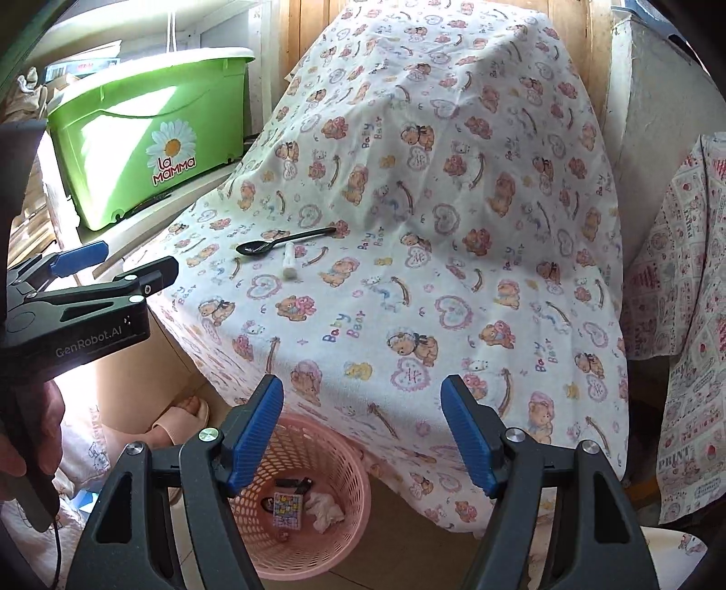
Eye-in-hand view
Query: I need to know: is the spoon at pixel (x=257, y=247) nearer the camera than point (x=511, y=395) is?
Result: No.
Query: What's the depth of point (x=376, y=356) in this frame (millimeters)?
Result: The depth is 191 mm.
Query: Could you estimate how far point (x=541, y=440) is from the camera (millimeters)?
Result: 139 mm from the camera.
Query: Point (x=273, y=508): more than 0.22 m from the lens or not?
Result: Yes.
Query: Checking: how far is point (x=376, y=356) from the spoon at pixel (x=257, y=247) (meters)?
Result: Looks like 0.181 m.
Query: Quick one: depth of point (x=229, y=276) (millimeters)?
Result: Around 254 mm.
